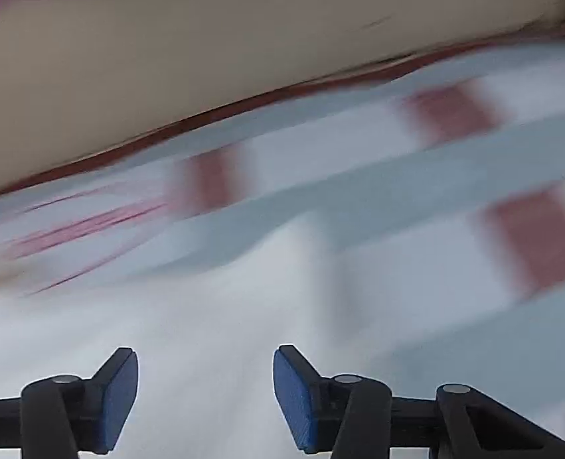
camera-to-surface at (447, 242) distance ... 0.302 m
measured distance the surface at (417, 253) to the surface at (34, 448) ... 0.269 m
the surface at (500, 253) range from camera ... 0.289 m
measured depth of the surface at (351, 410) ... 0.085 m
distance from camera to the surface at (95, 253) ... 0.339 m
